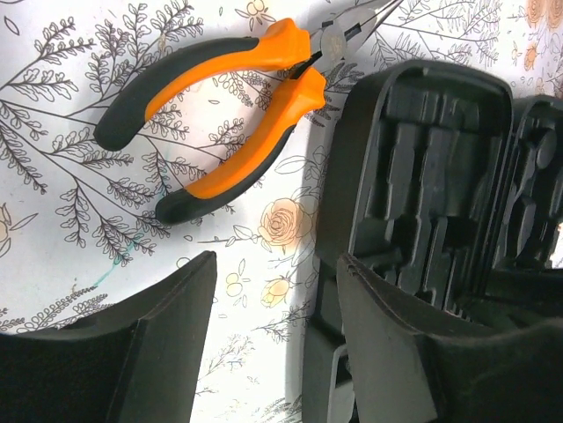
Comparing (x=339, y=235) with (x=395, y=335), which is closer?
(x=395, y=335)

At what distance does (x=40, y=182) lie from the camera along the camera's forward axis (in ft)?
0.38

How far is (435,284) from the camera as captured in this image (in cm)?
23.8

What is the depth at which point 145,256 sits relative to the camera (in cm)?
14.4

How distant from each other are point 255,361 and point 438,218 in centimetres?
14.8

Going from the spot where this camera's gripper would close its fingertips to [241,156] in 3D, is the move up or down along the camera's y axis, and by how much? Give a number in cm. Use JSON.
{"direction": "up", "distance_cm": 4.4}

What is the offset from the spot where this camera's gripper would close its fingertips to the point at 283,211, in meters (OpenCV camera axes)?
(0.004, -0.021, 0.030)

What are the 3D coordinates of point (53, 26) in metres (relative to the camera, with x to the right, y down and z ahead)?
(-0.074, -0.061, 0.109)

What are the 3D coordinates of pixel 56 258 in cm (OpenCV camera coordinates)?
(-8.4, 1.6, 12.5)

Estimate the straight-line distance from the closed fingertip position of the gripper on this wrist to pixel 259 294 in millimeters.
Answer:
43

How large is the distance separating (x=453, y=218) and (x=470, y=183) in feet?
0.09

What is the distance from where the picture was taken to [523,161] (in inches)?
10.21

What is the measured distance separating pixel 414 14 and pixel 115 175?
188mm

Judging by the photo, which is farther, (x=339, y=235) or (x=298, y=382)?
(x=298, y=382)

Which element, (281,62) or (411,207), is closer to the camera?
(281,62)

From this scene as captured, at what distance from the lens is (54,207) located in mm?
121

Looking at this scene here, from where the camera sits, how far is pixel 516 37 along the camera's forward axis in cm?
26.9

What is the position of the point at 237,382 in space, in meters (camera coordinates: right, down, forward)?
(-0.026, 0.092, 0.189)

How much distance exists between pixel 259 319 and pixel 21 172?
0.416ft

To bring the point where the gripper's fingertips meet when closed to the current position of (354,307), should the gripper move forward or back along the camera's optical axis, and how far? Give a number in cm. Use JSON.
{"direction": "back", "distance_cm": 3.3}

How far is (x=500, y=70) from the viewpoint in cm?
26.6

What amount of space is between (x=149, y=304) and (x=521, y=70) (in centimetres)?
33.9

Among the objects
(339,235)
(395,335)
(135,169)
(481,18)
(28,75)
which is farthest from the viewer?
(481,18)

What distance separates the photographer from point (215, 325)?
17.2cm

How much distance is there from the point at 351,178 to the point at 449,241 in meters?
0.12

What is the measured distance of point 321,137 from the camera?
0.596 ft

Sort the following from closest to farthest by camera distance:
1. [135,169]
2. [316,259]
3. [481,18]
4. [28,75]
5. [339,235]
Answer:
[28,75] < [135,169] < [339,235] < [316,259] < [481,18]
